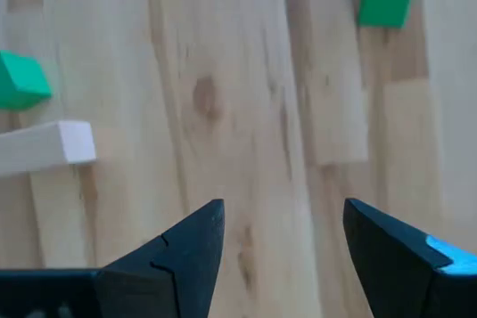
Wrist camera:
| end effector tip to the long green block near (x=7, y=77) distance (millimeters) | 215 |
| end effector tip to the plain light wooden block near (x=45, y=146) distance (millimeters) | 180 |
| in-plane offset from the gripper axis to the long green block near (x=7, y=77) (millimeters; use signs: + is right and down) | [-182, -41] |
